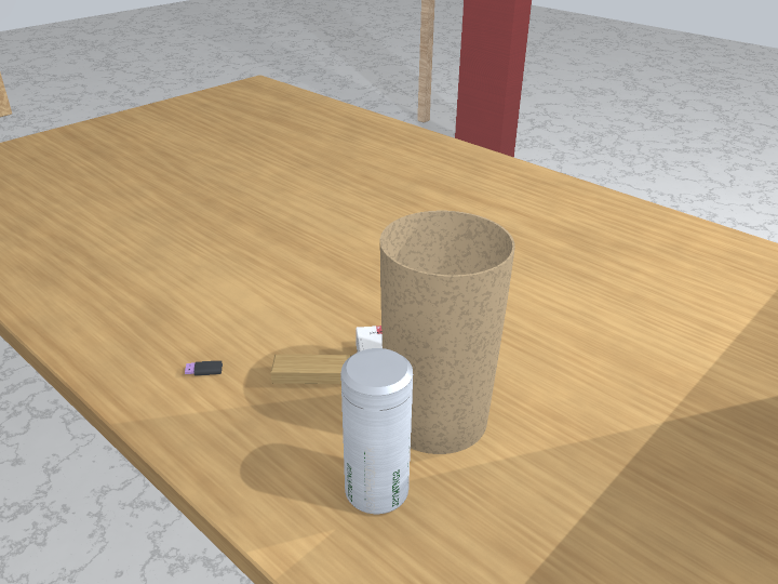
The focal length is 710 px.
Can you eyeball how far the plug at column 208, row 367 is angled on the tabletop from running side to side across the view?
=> 7°
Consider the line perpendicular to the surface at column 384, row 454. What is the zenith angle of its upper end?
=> 90°
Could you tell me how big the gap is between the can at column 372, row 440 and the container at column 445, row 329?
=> 3 cm
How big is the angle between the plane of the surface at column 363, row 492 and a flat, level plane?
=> 90°
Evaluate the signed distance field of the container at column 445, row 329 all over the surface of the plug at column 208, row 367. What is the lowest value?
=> 17 cm
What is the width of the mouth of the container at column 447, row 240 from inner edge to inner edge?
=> 10 cm
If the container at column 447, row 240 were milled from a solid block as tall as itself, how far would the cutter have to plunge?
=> 19 cm
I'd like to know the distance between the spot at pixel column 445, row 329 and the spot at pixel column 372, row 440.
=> 10 cm
